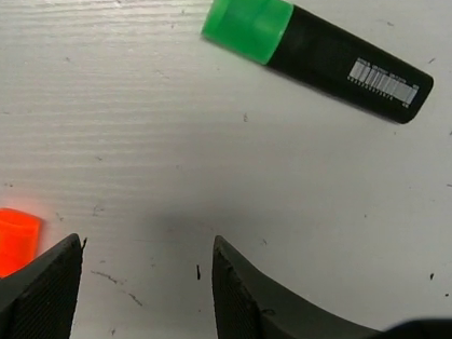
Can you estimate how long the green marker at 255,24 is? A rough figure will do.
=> Roughly 104 mm at its longest.
